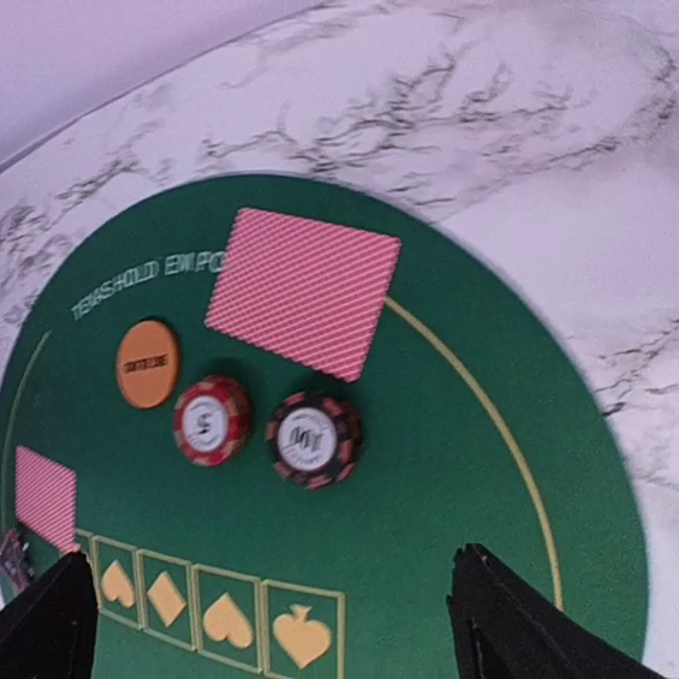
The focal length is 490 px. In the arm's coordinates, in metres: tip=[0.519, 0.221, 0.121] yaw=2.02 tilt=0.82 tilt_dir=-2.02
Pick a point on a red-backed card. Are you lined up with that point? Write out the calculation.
Red-backed card: pixel (302, 286)
Going straight down, the gripper lands at: (421, 499)
Gap right in the image ~ -0.052 m
Gap up in the image ~ 0.093 m
Image right, in the arm's axes = (cos(yaw), sin(yaw)) = (cos(2.02), sin(2.02)) = (-0.434, 0.901)
Image up, in the arm's axes = (-sin(yaw), cos(yaw)) = (-0.901, -0.434)
Move = gap right * image right + gap up * image up = -0.052 * (-0.434, 0.901) + 0.093 * (-0.901, -0.434) = (-0.061, -0.087) m
Goal = tip + move = (0.519, 0.221) + (-0.061, -0.087) = (0.458, 0.134) m
Length of the move = sqrt((-0.061)**2 + (-0.087)**2) = 0.106 m
Lined up (within 0.02 m)? 0.106 >= 0.02, so no
